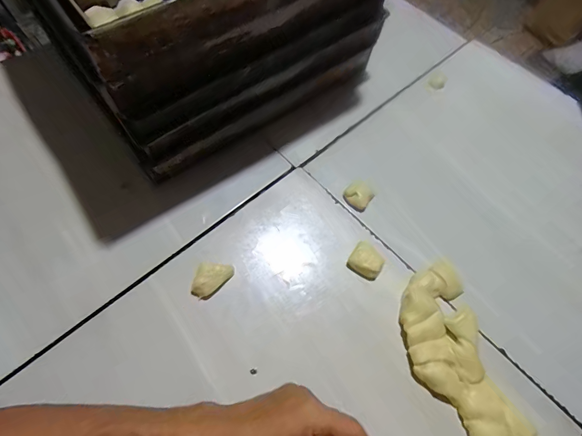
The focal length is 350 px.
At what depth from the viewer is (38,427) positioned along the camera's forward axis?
282 millimetres

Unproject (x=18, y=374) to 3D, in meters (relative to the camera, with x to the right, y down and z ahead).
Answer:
(-0.322, 0.185, 0.395)

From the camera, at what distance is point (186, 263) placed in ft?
1.555

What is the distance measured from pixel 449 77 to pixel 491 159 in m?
0.182

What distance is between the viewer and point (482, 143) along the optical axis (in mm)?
702

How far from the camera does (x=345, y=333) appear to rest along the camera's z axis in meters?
0.450

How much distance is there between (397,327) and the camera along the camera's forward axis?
1.491ft

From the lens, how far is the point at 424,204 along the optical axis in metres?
0.743

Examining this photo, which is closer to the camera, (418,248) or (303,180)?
(303,180)

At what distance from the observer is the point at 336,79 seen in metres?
0.624

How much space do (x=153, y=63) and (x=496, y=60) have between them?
0.595 metres

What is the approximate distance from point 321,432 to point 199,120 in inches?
15.40

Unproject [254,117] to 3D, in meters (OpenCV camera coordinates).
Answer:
(-0.058, -0.159, 0.547)

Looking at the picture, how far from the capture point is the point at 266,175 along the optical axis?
55.3 cm

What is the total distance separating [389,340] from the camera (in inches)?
17.59

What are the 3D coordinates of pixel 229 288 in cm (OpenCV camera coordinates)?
(-8.4, 9.6, 47.1)

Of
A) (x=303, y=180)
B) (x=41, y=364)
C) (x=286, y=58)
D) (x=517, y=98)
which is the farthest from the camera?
(x=517, y=98)

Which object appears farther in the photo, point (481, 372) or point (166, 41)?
point (481, 372)

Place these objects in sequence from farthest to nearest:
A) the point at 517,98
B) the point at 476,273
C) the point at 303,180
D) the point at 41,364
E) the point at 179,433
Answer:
the point at 476,273, the point at 517,98, the point at 303,180, the point at 41,364, the point at 179,433

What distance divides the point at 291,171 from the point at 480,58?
412mm

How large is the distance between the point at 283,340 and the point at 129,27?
380mm

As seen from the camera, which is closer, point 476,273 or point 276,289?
point 276,289

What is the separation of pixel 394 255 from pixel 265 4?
0.366 m
